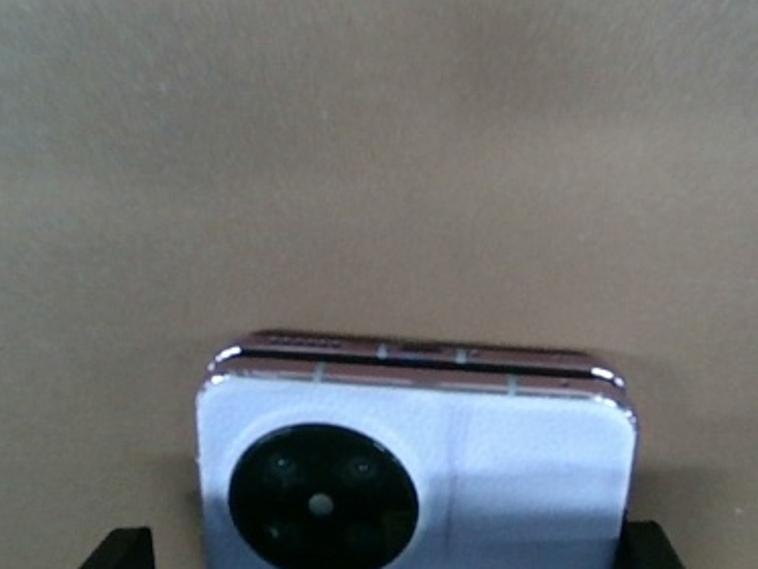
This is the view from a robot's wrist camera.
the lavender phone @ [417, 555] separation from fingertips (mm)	33
